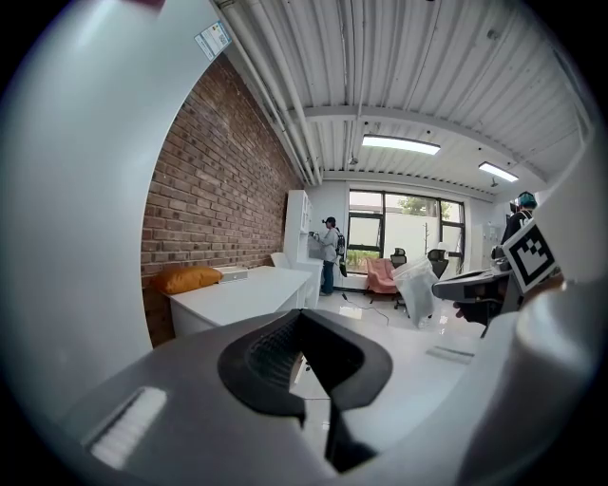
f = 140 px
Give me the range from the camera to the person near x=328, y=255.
approx. 283.9 cm
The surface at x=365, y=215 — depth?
approx. 352.1 cm
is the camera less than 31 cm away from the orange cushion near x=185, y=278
no
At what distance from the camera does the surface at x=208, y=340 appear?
approx. 5.8 cm
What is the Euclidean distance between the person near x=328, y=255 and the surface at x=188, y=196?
approx. 251.4 cm
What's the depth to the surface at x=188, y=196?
approx. 71.7 cm
